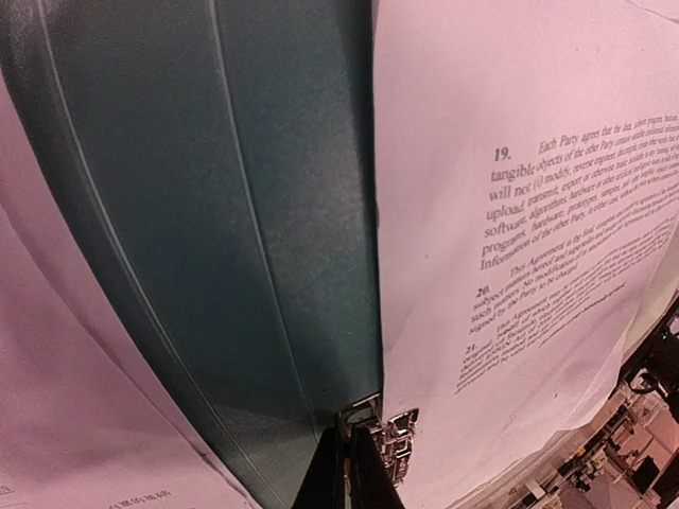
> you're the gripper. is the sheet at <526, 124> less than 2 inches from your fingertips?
No
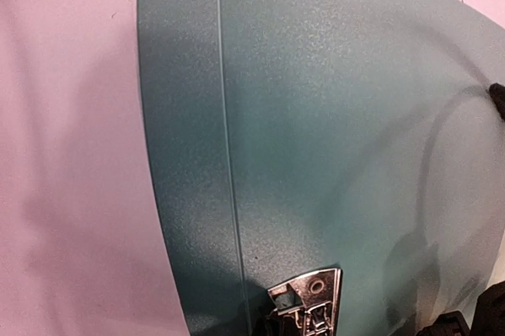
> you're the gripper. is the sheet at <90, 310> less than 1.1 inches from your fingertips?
No
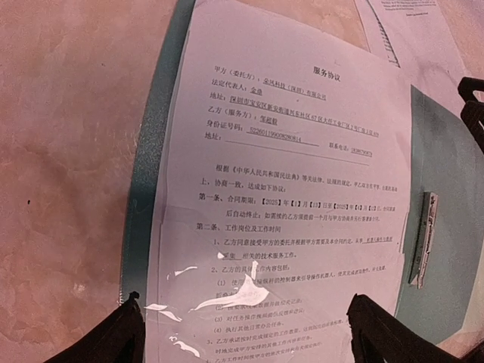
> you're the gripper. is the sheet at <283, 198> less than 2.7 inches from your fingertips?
No
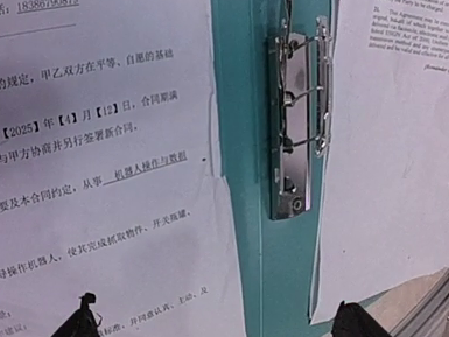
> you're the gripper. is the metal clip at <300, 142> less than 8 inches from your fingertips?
Yes
